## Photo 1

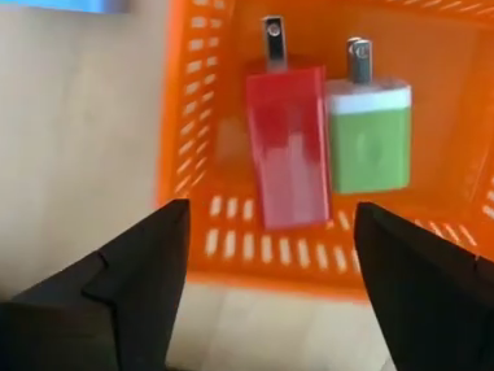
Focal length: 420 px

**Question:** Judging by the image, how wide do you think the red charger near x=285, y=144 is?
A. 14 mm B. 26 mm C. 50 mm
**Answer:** B

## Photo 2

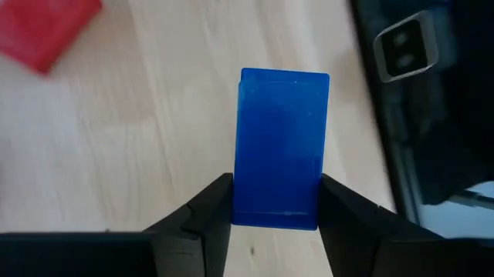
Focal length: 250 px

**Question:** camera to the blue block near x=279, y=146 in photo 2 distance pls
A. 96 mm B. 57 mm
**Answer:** A

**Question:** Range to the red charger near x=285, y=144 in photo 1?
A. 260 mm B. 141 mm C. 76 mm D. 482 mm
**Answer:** B

